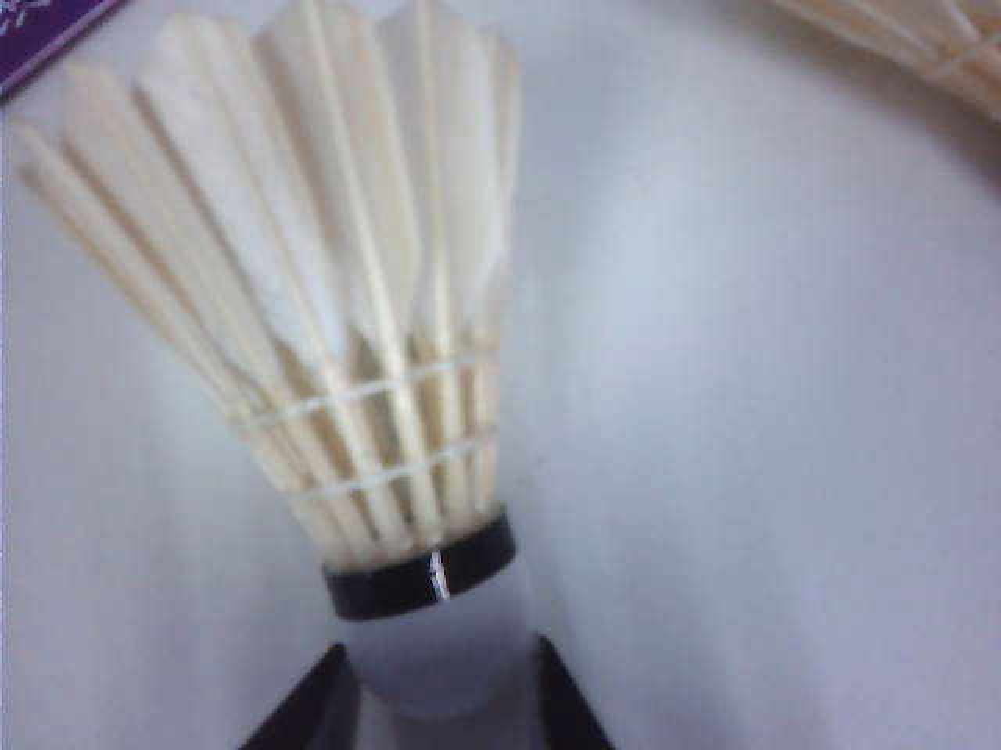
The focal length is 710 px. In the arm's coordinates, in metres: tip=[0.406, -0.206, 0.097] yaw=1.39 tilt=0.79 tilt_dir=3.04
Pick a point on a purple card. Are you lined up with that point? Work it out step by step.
Purple card: at (39, 30)
Going straight down, the gripper lands at: (444, 661)
Error right in the picture ≈ -0.083 m
Error up in the picture ≈ 0.107 m
Picture right, in the arm's axes = (cos(yaw), sin(yaw)) = (cos(1.39), sin(1.39)) = (0.180, 0.984)
Picture up, in the arm's axes = (-sin(yaw), cos(yaw)) = (-0.984, 0.180)
Move = error right × picture right + error up × picture up = -0.083 × (0.180, 0.984) + 0.107 × (-0.984, 0.180) = (-0.120, -0.062) m
Target = tip + move = (0.406, -0.206) + (-0.120, -0.062) = (0.286, -0.268) m
Distance to move = √((-0.120)² + (-0.062)²) = 0.135 m
Lined up (within 0.02 m)? 0.135 ≥ 0.02, so no
